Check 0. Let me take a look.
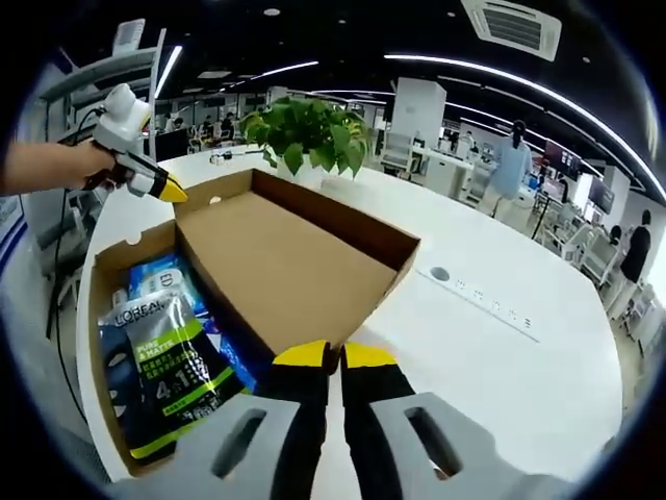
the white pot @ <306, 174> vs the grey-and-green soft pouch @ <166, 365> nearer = the grey-and-green soft pouch
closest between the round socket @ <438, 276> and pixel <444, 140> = the round socket @ <438, 276>
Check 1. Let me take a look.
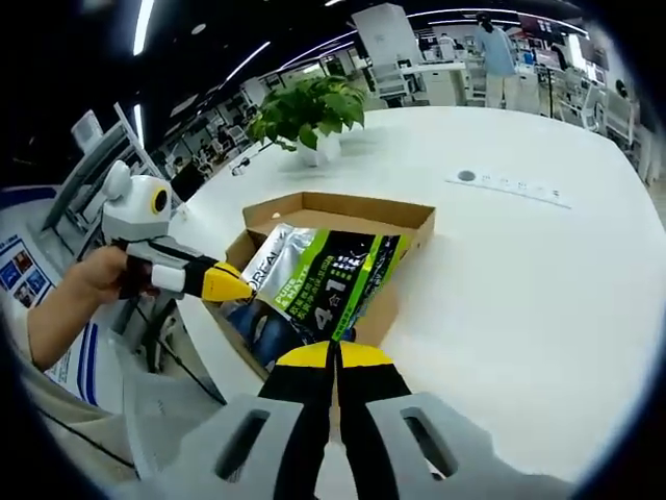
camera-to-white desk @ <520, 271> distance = 0.223 meters
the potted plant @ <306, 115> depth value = 0.529 meters
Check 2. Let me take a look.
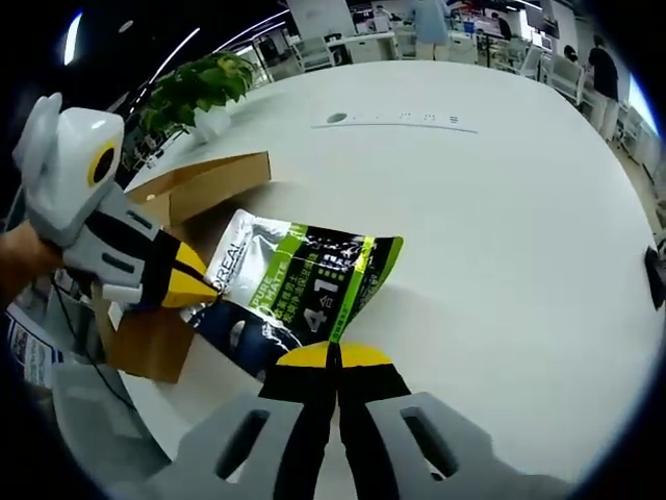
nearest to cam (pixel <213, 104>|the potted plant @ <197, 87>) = the potted plant @ <197, 87>
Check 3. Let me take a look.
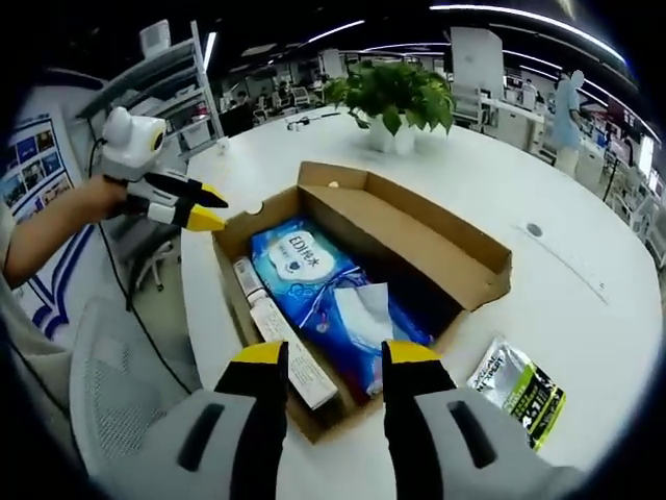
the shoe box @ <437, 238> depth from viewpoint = 0.288 meters
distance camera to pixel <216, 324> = 0.271 meters
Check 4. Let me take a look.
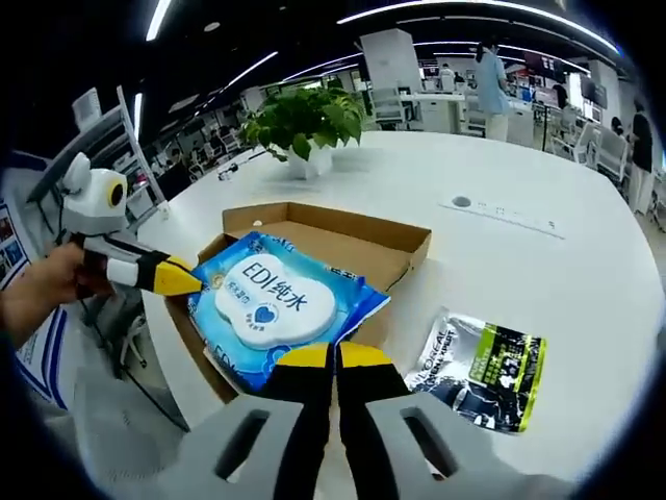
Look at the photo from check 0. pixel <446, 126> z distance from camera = 4.968 meters
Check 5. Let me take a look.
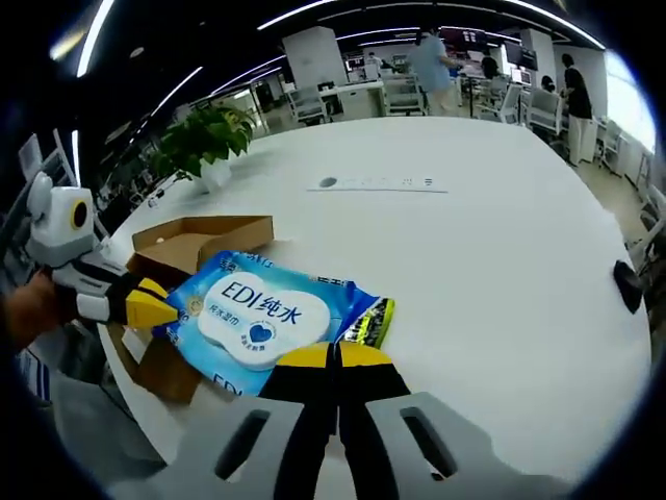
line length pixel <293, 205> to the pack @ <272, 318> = 0.329 meters
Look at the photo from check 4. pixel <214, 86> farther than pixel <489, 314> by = 3.956 meters
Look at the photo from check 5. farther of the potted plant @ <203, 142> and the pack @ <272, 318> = the potted plant
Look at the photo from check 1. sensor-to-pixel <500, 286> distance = 0.226 meters
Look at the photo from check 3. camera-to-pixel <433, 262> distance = 0.212 meters
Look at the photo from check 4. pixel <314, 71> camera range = 4.820 meters
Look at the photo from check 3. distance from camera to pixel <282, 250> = 0.306 meters
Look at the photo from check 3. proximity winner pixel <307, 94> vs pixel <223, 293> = pixel <223, 293>
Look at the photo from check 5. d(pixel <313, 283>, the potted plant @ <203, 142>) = 0.623 meters
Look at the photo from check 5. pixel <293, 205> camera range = 0.438 meters
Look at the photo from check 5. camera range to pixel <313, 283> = 0.163 meters
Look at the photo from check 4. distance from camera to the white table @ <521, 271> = 0.237 meters
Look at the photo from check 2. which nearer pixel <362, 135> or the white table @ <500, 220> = the white table @ <500, 220>
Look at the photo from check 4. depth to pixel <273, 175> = 0.812 meters
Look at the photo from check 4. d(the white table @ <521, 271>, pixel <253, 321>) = 0.349 meters
